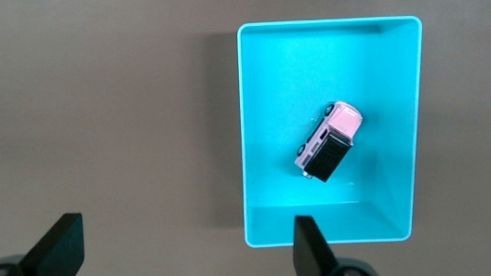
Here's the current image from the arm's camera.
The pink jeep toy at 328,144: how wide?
0.058m
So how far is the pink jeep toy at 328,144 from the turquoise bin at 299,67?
0.129m
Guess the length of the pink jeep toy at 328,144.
0.132m
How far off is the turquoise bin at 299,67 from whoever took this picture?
0.578m
